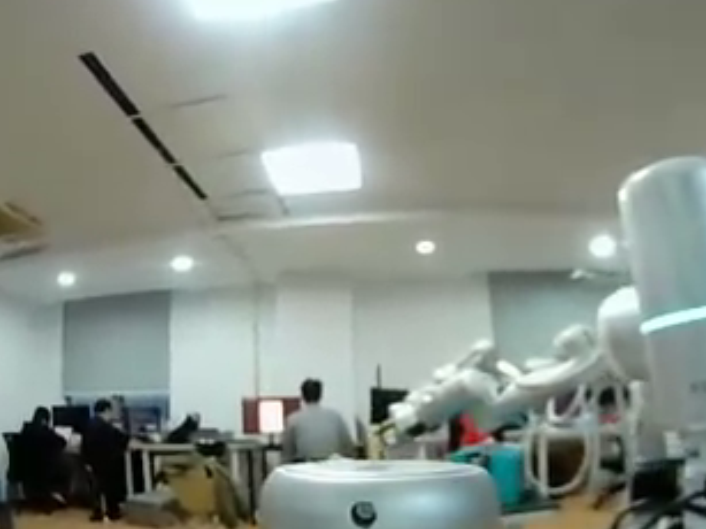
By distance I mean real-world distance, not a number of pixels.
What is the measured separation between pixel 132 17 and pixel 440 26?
1.318 meters

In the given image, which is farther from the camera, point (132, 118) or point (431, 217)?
point (431, 217)

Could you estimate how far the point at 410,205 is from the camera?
3.832m

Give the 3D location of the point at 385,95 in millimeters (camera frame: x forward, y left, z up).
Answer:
(2502, -157, 912)

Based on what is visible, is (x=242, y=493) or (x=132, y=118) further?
(x=242, y=493)

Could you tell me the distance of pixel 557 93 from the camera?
2.390 m

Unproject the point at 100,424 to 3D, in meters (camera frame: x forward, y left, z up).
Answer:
(4.271, 2.599, -1.497)

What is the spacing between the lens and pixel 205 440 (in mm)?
4283

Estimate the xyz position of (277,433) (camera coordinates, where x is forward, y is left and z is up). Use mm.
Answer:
(4318, 727, -1557)

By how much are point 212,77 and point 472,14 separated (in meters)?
1.244

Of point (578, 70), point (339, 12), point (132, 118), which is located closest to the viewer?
point (339, 12)

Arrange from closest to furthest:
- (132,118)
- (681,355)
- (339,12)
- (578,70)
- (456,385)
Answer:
(681,355), (456,385), (339,12), (578,70), (132,118)

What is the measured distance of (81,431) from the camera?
4362mm

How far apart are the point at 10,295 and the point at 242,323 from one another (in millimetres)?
2798

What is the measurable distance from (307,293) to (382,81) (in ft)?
9.294

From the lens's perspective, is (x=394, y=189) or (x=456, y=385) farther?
(x=394, y=189)

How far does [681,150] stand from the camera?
107.66 inches

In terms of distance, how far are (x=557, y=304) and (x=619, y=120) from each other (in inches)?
100.34

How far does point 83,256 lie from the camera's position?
13.425ft

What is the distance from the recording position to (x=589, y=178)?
10.720 ft

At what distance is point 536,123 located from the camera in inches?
106.27

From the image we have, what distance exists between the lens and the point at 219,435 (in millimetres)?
4363

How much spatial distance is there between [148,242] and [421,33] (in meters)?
3.044
